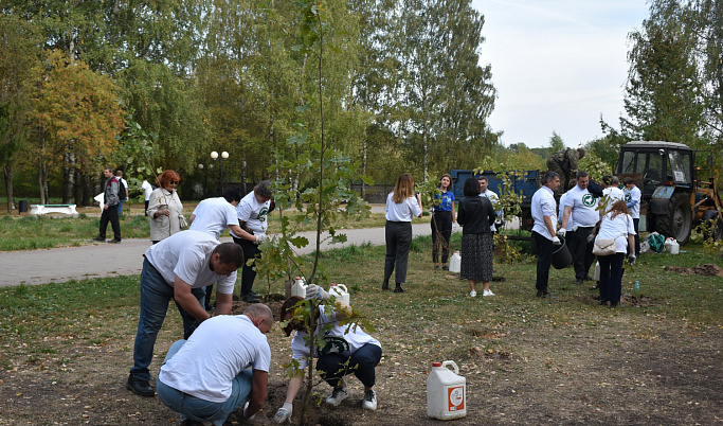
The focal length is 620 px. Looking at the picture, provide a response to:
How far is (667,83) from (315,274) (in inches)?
1139

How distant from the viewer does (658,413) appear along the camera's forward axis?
441cm

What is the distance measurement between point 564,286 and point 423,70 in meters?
33.2

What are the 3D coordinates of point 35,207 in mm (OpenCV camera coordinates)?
(-12562, -224, 23797)

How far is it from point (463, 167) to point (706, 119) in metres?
16.2

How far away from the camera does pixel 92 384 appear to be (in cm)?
493

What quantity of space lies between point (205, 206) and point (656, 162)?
13.3 meters

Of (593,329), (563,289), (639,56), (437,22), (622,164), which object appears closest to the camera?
(593,329)

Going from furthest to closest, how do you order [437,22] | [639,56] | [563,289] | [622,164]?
[437,22], [639,56], [622,164], [563,289]

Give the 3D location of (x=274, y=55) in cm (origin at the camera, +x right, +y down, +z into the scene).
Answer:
(-469, -849, 3334)

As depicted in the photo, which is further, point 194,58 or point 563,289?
point 194,58

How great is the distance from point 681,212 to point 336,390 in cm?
1486

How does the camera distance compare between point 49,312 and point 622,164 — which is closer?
point 49,312

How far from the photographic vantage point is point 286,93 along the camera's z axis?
35.2m

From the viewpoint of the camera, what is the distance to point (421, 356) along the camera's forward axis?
5.91 m

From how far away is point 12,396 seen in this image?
4.60 meters

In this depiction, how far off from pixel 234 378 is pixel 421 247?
12.3m

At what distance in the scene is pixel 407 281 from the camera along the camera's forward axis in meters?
10.6

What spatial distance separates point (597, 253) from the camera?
8.22 metres

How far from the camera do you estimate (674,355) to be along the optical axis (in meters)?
6.03

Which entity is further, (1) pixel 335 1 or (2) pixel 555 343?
(1) pixel 335 1

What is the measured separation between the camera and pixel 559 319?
24.9ft

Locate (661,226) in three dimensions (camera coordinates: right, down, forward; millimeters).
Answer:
(7457, 329, 15375)
